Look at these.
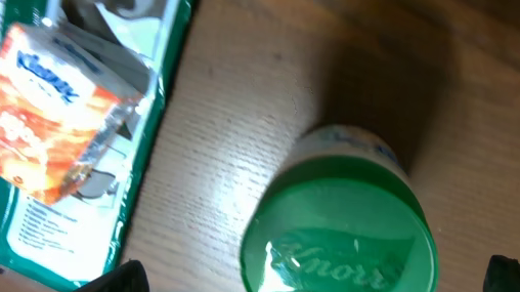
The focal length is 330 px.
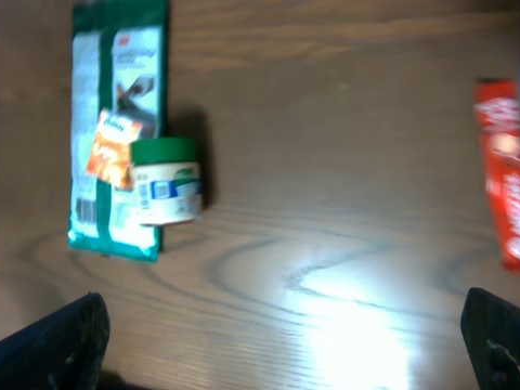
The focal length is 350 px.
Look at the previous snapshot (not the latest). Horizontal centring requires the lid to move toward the left.
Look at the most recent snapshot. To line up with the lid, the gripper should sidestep left.
